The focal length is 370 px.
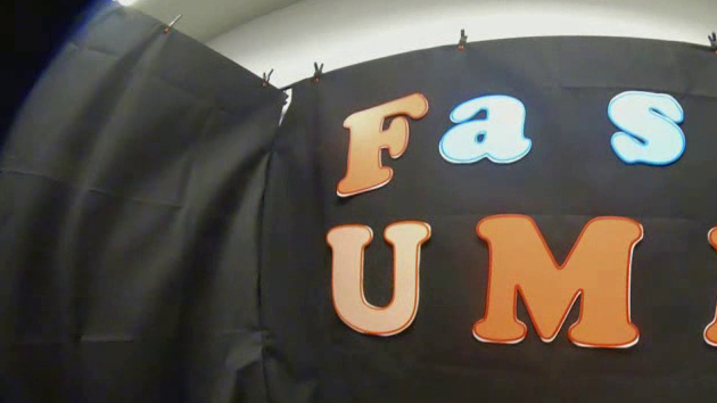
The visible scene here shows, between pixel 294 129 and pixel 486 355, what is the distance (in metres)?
0.953

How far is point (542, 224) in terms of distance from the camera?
682 millimetres

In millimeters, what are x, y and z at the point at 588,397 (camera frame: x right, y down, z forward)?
(426, 433, 520)

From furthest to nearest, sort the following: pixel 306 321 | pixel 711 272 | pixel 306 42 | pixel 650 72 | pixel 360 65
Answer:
pixel 306 42
pixel 360 65
pixel 306 321
pixel 650 72
pixel 711 272

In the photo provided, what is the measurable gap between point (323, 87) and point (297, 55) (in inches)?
15.13

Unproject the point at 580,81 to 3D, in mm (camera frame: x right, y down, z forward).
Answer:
(471, -360, 737)

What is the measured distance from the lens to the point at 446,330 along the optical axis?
2.406ft

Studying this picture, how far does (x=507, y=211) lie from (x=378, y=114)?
48.6cm

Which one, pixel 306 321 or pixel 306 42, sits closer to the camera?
pixel 306 321

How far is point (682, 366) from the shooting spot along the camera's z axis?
433 mm

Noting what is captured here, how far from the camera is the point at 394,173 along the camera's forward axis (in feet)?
3.030

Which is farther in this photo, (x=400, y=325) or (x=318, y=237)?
(x=318, y=237)

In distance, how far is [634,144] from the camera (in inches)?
24.53

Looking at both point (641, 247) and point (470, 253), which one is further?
point (470, 253)

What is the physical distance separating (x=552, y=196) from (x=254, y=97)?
1.006 metres

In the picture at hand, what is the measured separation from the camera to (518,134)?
771 millimetres

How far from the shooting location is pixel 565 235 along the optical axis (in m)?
0.649

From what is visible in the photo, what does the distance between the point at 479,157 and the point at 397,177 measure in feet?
0.679

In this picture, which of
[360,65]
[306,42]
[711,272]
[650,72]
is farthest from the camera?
[306,42]

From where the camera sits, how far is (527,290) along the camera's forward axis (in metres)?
0.658

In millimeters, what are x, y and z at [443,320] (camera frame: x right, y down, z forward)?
(174, 290, 742)

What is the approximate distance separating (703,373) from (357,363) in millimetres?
801

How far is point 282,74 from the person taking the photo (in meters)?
1.415
